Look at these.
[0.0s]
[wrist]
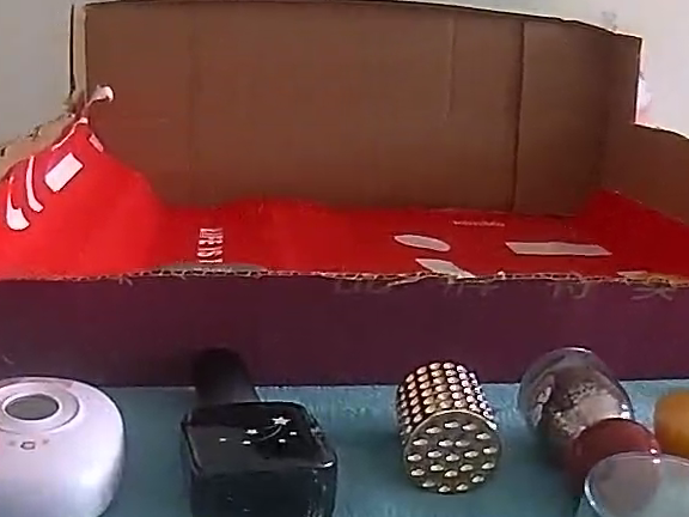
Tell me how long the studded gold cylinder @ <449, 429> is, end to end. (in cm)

3.7 cm

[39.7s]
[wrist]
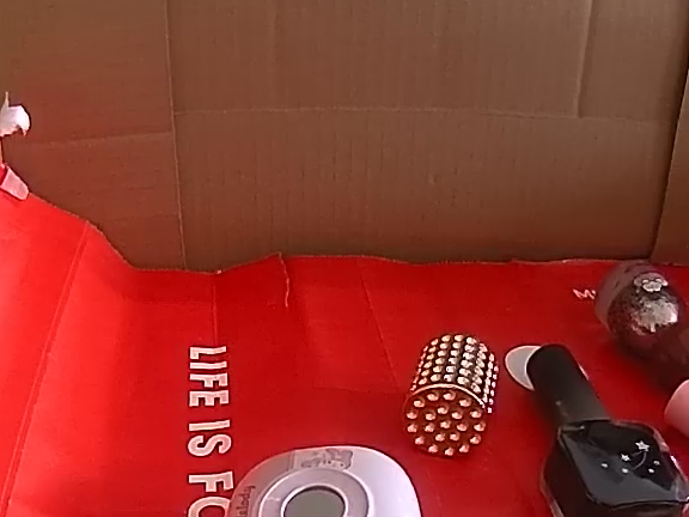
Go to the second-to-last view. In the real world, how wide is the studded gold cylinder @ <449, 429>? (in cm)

2.5 cm

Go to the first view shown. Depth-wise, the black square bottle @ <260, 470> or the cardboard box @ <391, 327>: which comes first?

the black square bottle

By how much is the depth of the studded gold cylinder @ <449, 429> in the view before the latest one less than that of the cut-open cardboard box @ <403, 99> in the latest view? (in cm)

8.8 cm

